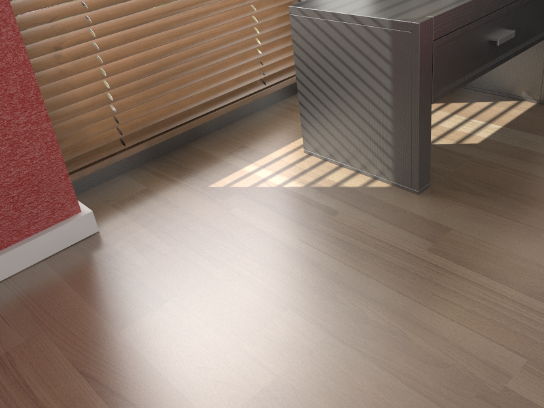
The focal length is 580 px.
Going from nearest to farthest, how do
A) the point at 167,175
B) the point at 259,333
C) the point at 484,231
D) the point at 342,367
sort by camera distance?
the point at 342,367, the point at 259,333, the point at 484,231, the point at 167,175

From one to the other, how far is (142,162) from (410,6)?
89cm

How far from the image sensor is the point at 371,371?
982 mm

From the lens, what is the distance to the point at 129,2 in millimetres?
1535

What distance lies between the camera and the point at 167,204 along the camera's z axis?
5.03 ft

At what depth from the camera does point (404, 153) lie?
1.40 meters

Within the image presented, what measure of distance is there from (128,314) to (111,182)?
0.60 m

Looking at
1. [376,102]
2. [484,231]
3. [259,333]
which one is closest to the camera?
[259,333]

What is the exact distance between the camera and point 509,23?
1.47 m

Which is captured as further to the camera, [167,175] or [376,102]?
[167,175]

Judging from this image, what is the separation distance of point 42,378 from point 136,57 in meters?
0.90

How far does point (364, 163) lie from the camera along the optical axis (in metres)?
1.52

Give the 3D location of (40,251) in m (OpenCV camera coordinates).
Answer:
(-0.55, 0.11, 1.37)

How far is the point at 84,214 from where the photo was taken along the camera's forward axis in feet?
4.66

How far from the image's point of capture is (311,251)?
128 cm

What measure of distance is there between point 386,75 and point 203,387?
0.79 m

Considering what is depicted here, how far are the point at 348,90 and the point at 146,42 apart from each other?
59cm

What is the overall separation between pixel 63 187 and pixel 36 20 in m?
0.41

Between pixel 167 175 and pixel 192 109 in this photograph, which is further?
pixel 192 109

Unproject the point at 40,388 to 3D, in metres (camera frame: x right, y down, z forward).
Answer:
(-0.41, 0.33, 1.04)

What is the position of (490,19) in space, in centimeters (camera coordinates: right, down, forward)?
(53, -45, 139)

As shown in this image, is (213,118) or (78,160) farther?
(213,118)

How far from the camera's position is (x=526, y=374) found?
0.94 m
